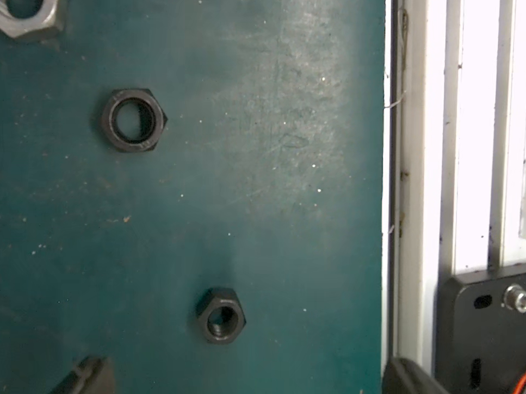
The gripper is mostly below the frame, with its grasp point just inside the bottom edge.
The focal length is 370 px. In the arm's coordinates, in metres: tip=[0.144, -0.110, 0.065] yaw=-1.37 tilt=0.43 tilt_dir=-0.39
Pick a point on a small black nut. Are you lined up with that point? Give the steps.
Small black nut: pixel (221, 322)
Where the gripper would land: (216, 291)
Gap right in the picture: about 0.002 m
Gap up in the picture: about -0.014 m
Picture right, in the arm's axes = (cos(yaw), sin(yaw)) = (cos(-1.37), sin(-1.37)) = (0.199, -0.980)
Picture up, in the arm's axes = (-sin(yaw), cos(yaw)) = (0.980, 0.199)
Move = gap right * picture right + gap up * picture up = 0.002 * (0.199, -0.980) + (-0.014) * (0.980, 0.199) = (-0.013, -0.005) m
New position = tip + move = (0.144, -0.110) + (-0.013, -0.005) = (0.131, -0.115) m
Length of the move = sqrt((-0.013)^2 + (-0.005)^2) = 0.014 m
Lined up (within 0.02 m)? 0.014 < 0.02, so yes
